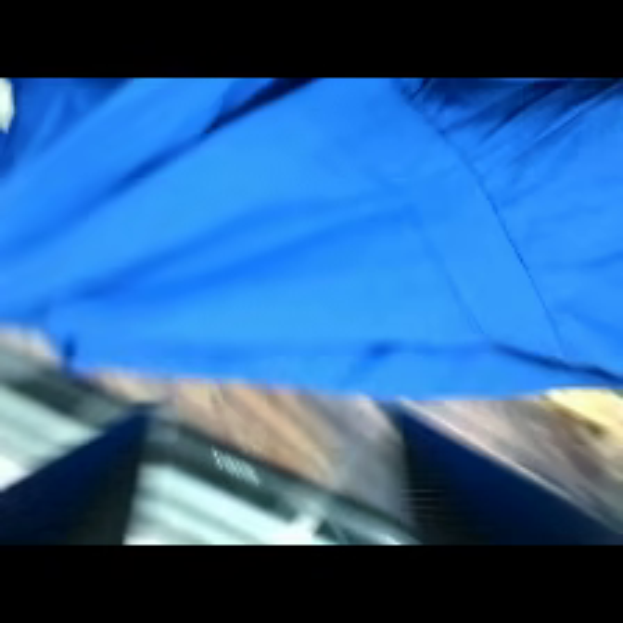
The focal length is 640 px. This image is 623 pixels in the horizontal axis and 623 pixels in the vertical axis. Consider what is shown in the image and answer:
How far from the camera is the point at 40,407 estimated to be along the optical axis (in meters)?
0.45

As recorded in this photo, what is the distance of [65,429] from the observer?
44.2 centimetres

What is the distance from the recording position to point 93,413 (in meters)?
0.43

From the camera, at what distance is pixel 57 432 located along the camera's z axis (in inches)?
17.48

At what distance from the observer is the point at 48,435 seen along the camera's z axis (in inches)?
17.55
